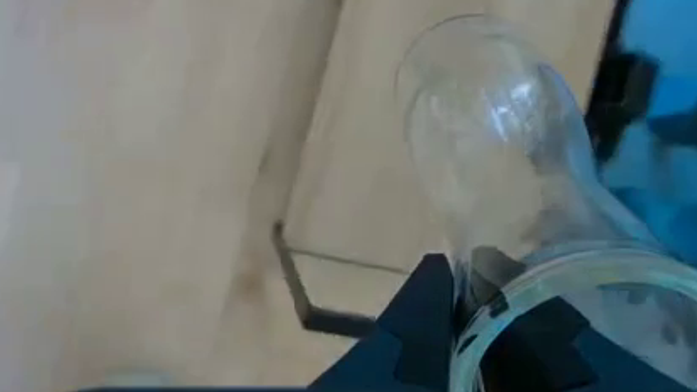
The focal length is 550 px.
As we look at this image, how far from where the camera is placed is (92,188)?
37.9 centimetres

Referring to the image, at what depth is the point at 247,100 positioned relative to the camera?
0.392m

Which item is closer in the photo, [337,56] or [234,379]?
[337,56]

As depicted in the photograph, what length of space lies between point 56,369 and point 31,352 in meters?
0.020

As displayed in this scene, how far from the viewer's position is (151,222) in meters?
0.390

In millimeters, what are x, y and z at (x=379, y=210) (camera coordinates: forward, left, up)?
(379, -23, -10)

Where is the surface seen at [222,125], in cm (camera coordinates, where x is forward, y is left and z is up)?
(39.1, 8.6, 4.9)

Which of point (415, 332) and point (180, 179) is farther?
point (180, 179)

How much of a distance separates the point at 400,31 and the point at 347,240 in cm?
14.6

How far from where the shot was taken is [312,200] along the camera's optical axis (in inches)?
14.50

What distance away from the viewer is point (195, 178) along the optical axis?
39.3 centimetres

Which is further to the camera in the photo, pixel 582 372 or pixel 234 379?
pixel 234 379

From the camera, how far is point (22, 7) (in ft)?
1.163

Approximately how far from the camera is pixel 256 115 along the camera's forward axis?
39.5 cm

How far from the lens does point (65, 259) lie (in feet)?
1.253

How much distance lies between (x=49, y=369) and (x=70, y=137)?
0.513 ft

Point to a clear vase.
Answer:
(513, 169)
